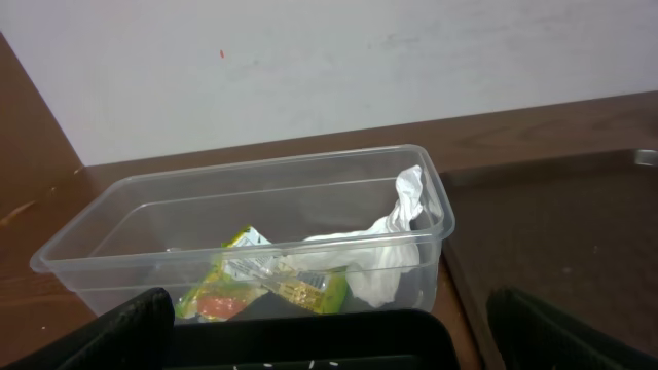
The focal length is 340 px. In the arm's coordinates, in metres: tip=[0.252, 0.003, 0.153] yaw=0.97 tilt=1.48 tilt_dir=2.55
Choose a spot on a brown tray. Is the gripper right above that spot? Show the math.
Brown tray: at (553, 236)
Going straight down, the gripper lands: below the picture
Error right in the picture ~ 0.194 m
Error up in the picture ~ 0.182 m
Picture right, in the arm's axes = (cos(yaw), sin(yaw)) = (cos(0.97), sin(0.97)) = (0.565, 0.825)
Picture up, in the arm's axes = (-sin(yaw), cos(yaw)) = (-0.825, 0.565)
Move = error right * picture right + error up * picture up = 0.194 * (0.565, 0.825) + 0.182 * (-0.825, 0.565) = (-0.041, 0.263) m
Goal = tip + move = (0.252, 0.003) + (-0.041, 0.263) = (0.211, 0.266) m
Length of the move = sqrt((-0.041)**2 + 0.263**2) = 0.266 m
Lined up (within 0.02 m)? 0.266 >= 0.02, so no
